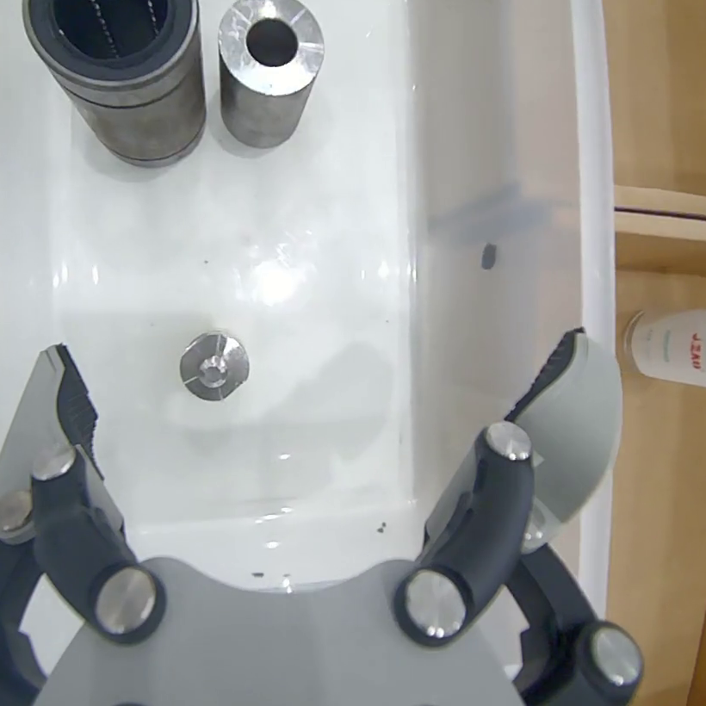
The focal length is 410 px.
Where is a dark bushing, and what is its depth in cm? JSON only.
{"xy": [108, 5], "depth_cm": 13.7}
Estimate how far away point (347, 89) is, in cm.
20.2
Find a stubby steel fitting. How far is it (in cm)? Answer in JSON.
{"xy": [269, 37], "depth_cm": 15.0}
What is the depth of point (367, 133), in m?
0.20
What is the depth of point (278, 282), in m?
0.20
